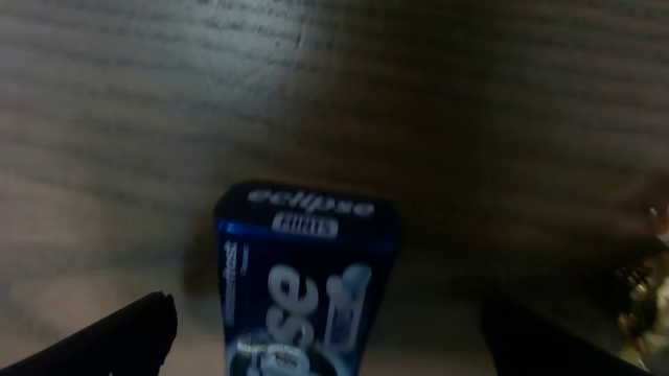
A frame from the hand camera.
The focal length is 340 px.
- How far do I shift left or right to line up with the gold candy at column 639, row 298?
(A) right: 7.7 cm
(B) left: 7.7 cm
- A
